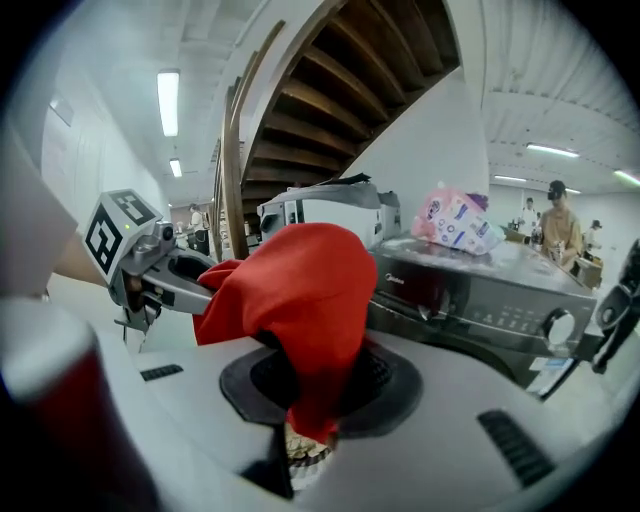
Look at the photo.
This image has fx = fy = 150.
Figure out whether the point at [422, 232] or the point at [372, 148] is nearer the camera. point at [422, 232]
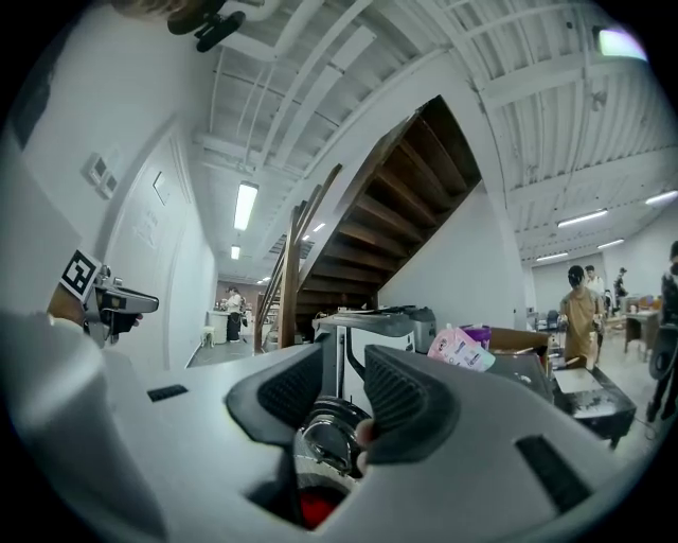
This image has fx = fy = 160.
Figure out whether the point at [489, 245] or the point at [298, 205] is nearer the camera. point at [489, 245]
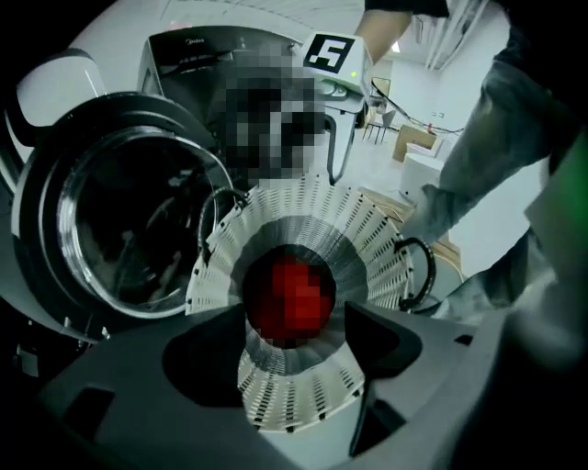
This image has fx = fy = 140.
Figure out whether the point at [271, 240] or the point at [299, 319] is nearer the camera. point at [299, 319]
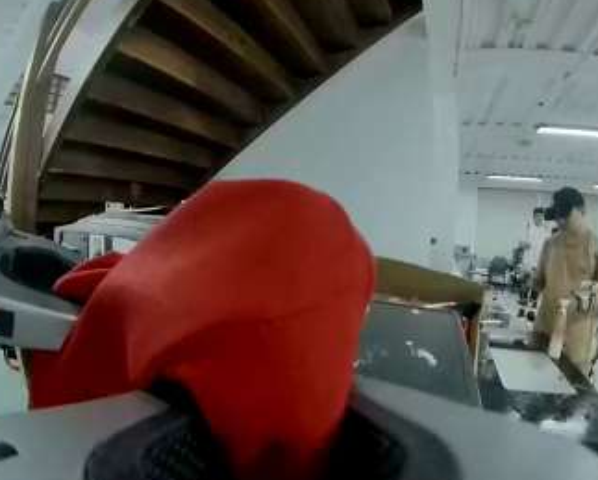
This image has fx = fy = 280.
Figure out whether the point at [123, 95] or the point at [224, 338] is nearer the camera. point at [224, 338]
